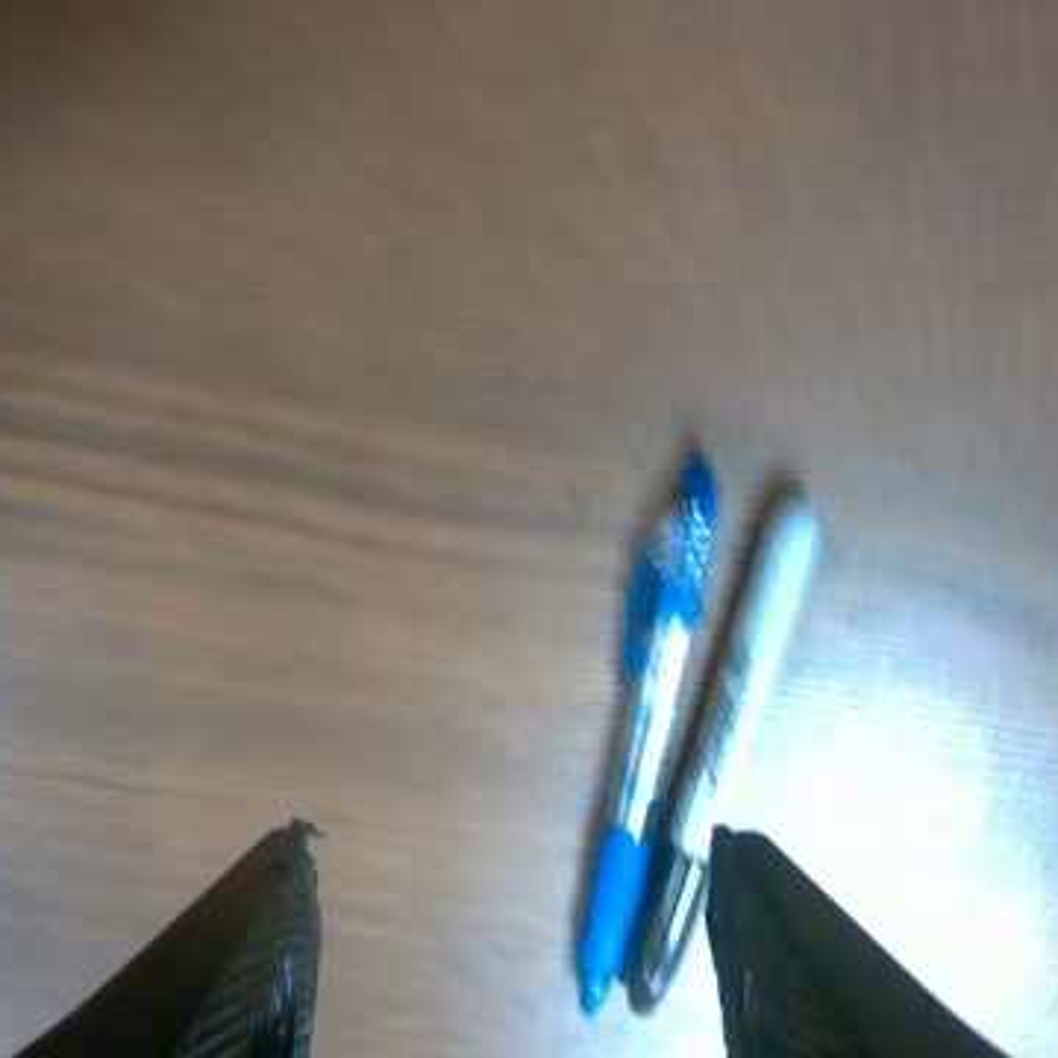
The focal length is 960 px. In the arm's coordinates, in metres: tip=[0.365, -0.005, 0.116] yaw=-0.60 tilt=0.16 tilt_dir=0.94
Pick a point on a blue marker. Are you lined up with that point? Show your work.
Blue marker: at (677, 553)
Going straight down, the gripper lands at: (521, 534)
Offset right in the picture ≈ 0.035 m
Offset up in the picture ≈ -0.004 m
Picture right, in the arm's axes = (cos(yaw), sin(yaw)) = (cos(-0.60), sin(-0.60)) = (0.825, -0.565)
Picture up, in the arm's axes = (-sin(yaw), cos(yaw)) = (0.565, 0.825)
Move = offset right × picture right + offset up × picture up = 0.035 × (0.825, -0.565) + (-0.004) × (0.565, 0.825) = (0.027, -0.023) m
Target = tip + move = (0.365, -0.005) + (0.027, -0.023) = (0.392, -0.028) m
Distance to move = √(0.027² + (-0.023)²) = 0.035 m
Lined up (within 0.02 m)? 0.035 ≥ 0.02, so no
